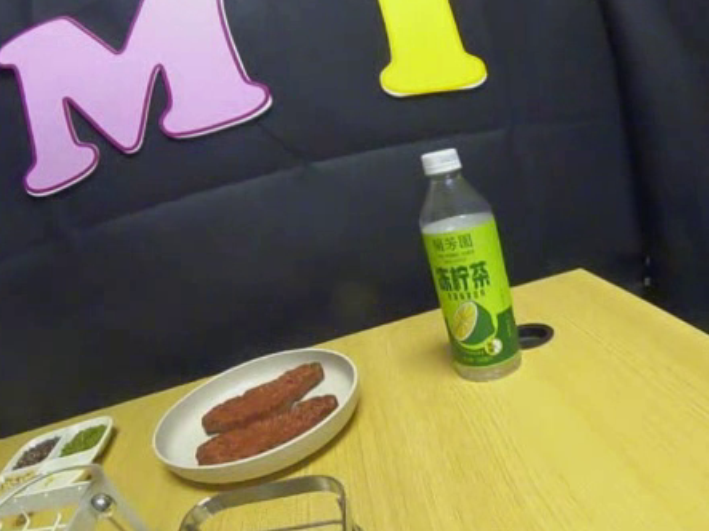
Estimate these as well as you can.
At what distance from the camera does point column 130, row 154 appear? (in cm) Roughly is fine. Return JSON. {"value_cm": 66}
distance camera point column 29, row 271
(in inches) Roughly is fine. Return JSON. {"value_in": 26}
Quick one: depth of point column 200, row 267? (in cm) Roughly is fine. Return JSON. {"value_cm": 69}
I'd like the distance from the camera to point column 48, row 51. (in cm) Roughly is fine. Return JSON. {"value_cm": 61}
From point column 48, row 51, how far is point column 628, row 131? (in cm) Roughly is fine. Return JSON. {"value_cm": 90}
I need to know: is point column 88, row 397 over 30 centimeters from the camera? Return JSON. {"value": true}
